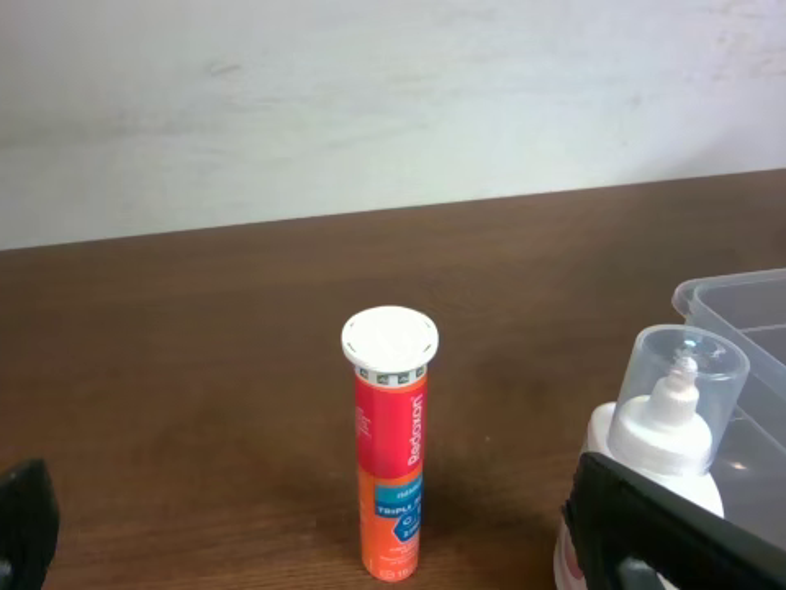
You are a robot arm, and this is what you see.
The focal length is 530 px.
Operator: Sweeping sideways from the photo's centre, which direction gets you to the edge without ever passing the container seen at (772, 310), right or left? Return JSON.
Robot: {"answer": "left"}
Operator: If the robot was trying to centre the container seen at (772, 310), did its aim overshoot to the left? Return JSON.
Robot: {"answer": "yes"}
